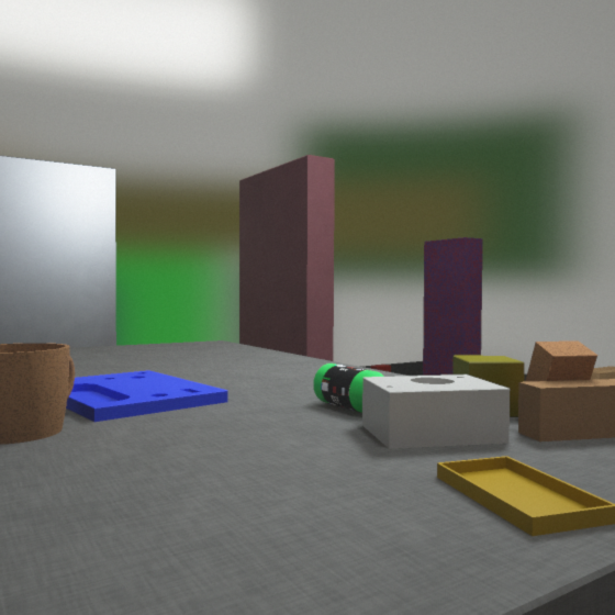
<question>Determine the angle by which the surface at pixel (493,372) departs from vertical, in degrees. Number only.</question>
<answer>0</answer>
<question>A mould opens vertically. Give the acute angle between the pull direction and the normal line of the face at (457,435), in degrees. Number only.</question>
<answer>90</answer>
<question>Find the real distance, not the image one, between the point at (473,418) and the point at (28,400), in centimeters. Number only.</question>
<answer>36.3</answer>
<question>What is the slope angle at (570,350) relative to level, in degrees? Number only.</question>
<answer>23</answer>
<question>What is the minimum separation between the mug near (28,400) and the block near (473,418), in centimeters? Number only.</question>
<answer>26.4</answer>
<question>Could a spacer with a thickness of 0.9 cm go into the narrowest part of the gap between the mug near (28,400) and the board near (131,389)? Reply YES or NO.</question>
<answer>YES</answer>
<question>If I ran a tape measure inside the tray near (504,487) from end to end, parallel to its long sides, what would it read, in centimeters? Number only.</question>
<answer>9.1</answer>
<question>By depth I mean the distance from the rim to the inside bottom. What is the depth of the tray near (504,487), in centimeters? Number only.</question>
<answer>0.8</answer>
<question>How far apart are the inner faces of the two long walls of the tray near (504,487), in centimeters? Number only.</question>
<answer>5.2</answer>
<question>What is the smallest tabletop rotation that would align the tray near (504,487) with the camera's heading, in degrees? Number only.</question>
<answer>17</answer>
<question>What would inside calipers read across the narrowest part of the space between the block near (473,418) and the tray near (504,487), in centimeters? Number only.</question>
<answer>6.4</answer>
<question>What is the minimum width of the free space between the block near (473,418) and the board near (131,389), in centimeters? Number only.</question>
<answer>17.5</answer>
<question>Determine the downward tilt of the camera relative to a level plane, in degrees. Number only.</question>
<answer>2</answer>
